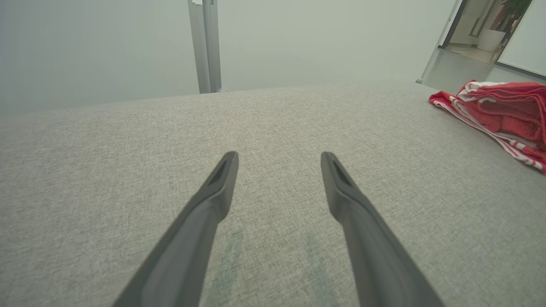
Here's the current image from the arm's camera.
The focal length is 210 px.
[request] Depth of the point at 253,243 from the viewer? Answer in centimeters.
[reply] approximately 13.1 centimeters
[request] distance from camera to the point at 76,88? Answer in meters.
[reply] approximately 0.484 meters
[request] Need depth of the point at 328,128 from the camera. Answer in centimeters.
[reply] approximately 24.9 centimeters
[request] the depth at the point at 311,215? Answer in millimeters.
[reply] approximately 150 millimeters
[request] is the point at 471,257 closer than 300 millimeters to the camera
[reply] yes
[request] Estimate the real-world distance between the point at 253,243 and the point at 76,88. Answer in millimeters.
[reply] approximately 615 millimeters
